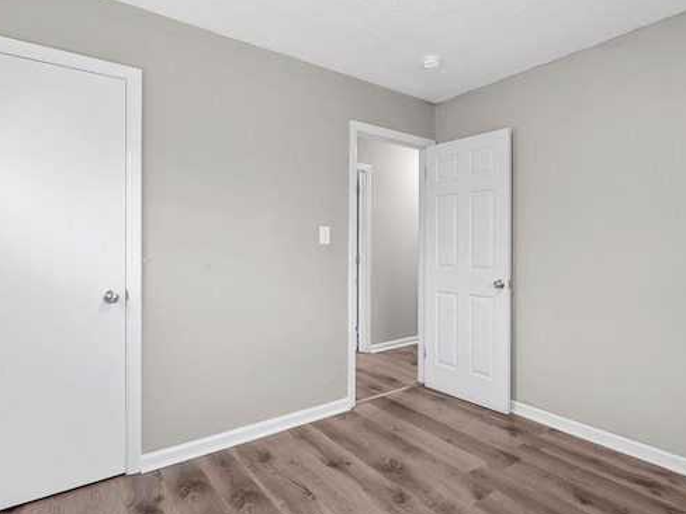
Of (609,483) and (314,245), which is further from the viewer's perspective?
(314,245)

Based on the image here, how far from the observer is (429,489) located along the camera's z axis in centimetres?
202

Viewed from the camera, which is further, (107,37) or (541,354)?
(541,354)

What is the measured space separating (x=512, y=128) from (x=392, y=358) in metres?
2.65

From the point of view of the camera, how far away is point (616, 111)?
7.80 ft

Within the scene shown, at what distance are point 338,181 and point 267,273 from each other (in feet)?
2.83

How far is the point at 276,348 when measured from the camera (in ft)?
9.02

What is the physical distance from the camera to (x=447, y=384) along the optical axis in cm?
334

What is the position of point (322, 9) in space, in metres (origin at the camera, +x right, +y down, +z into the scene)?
(-0.10, -1.34, 2.20)

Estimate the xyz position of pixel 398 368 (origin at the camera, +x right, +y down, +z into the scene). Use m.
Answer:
(0.57, 1.13, 4.05)

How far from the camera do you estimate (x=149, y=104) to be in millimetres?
2302

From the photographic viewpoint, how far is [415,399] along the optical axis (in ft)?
10.7

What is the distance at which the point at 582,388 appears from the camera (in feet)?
8.37

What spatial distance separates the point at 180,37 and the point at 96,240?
4.10ft

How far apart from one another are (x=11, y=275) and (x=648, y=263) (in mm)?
3311

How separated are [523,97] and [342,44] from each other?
54.1 inches

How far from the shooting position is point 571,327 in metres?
2.62

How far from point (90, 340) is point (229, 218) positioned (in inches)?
38.4

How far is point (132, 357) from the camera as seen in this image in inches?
88.2

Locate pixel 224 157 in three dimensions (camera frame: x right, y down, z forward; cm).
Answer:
(-72, -60, 252)
